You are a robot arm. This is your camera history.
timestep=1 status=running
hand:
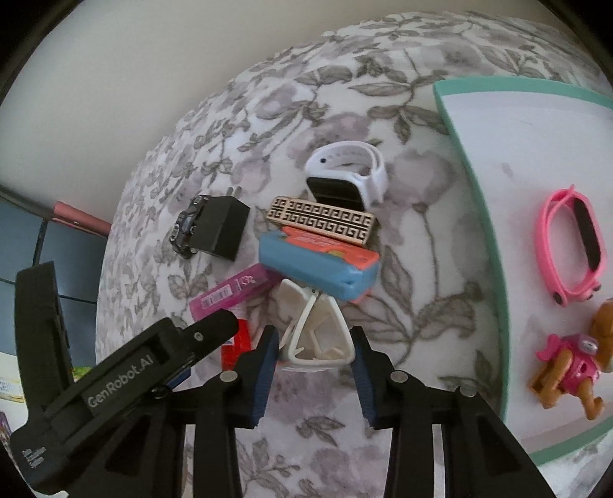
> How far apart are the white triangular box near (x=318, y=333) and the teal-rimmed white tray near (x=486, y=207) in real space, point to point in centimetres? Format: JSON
{"estimate_cm": 10.1}
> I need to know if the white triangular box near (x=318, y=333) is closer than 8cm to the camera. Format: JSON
{"estimate": false}
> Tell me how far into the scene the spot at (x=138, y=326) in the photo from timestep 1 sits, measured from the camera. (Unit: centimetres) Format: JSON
{"estimate_cm": 28.8}
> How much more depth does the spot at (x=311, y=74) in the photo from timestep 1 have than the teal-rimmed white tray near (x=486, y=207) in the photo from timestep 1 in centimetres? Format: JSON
{"estimate_cm": 10.7}
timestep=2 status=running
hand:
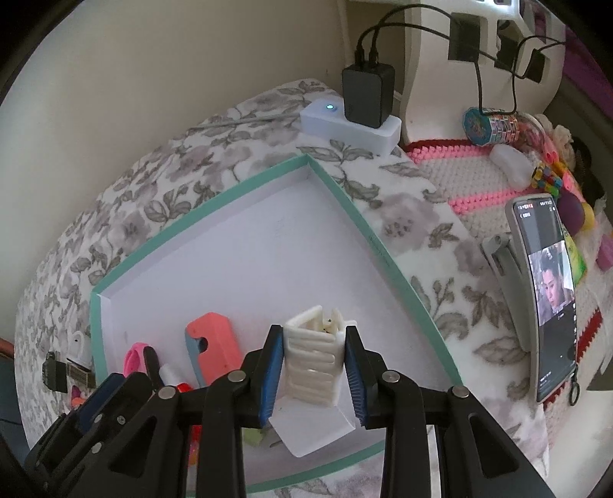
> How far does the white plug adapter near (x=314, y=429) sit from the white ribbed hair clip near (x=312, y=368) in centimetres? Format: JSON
{"estimate_cm": 4.4}
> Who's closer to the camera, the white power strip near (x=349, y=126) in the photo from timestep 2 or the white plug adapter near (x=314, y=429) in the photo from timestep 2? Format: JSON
{"estimate": "white plug adapter"}
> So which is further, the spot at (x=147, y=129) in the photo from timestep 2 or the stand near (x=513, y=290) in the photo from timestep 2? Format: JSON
{"estimate": "spot at (x=147, y=129) in the photo from timestep 2"}
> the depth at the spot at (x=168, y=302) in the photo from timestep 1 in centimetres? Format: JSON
{"estimate_cm": 24.5}
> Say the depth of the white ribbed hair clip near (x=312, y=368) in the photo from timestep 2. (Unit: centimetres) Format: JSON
{"estimate_cm": 11.3}
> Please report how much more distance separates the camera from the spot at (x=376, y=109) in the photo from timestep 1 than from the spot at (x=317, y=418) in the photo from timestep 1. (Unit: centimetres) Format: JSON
{"estimate_cm": 2.6}
